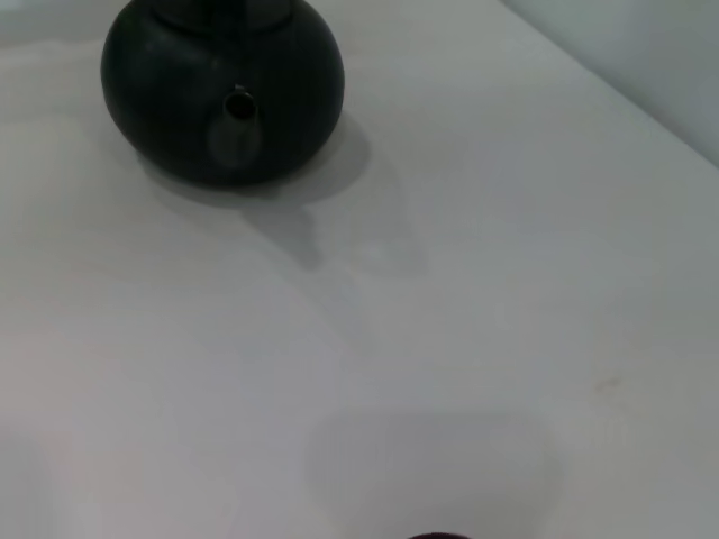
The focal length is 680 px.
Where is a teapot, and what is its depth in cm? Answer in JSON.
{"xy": [236, 112], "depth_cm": 28.6}
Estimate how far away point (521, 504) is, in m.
0.266
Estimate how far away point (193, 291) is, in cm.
33.2
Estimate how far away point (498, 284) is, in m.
0.353
